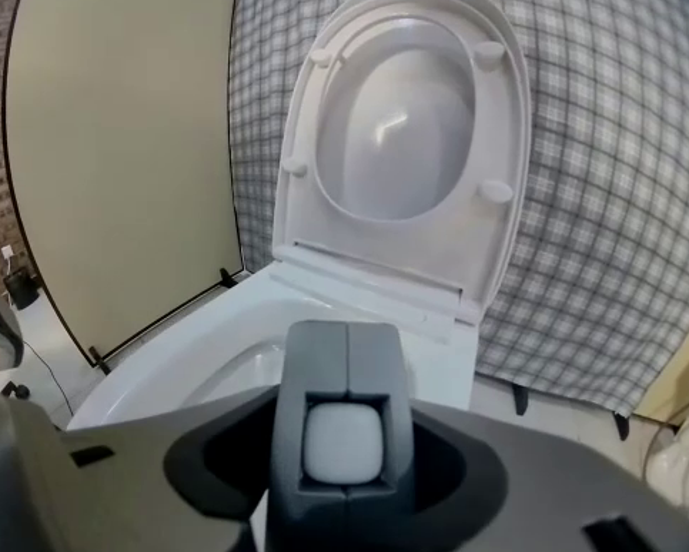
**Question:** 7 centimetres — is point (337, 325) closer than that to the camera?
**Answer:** No

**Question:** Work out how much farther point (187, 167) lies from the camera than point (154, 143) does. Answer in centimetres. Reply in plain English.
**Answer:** Subtracting the depth of point (154, 143) from that of point (187, 167) gives 15 centimetres.

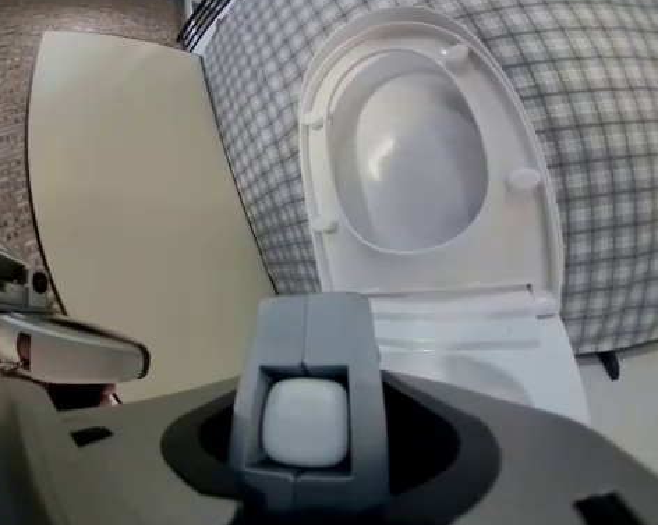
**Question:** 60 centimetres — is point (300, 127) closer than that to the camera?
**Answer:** Yes

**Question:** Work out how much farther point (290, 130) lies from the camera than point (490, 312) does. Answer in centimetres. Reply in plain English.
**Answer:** Subtracting the depth of point (490, 312) from that of point (290, 130) gives 43 centimetres.

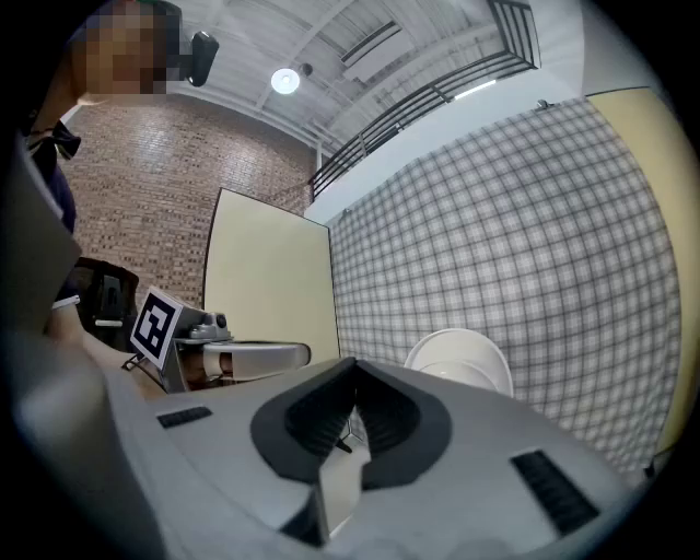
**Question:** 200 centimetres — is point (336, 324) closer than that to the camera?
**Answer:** Yes

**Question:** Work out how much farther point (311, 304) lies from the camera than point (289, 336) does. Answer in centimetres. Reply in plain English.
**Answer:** Subtracting the depth of point (289, 336) from that of point (311, 304) gives 16 centimetres.

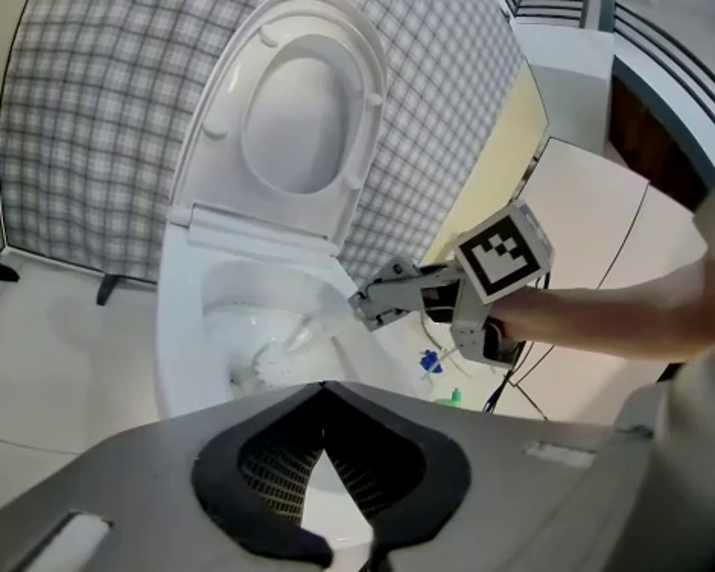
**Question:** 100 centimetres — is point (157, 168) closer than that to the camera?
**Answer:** Yes

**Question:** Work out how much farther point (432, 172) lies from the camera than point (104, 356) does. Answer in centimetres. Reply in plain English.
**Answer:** Subtracting the depth of point (104, 356) from that of point (432, 172) gives 60 centimetres.

